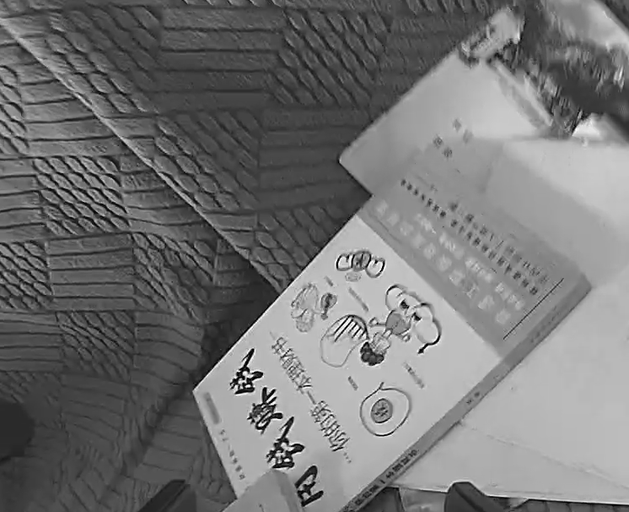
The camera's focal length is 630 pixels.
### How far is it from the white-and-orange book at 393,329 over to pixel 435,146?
~0.121m

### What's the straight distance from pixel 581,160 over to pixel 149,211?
~0.246m

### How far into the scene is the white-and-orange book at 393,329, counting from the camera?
~0.293m

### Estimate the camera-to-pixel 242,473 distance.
~0.309m

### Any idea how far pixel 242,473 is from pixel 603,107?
~0.275m

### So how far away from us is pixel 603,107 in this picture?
~0.305m

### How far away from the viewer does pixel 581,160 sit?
~0.292m

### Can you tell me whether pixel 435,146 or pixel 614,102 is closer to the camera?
pixel 614,102

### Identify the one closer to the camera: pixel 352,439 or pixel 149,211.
pixel 352,439

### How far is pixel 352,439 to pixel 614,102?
~0.223m

